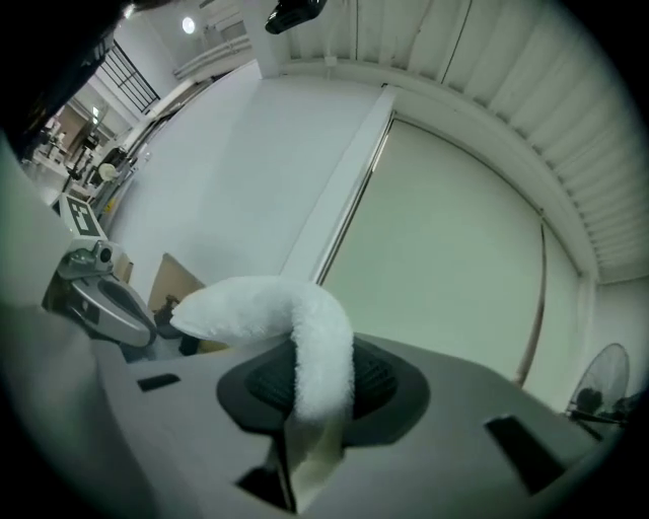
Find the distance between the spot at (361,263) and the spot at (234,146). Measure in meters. around 0.922 m
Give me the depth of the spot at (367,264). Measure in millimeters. around 661 mm
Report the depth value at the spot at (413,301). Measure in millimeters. around 632 mm
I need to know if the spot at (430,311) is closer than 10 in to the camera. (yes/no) no
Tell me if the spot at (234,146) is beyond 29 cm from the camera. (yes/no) yes
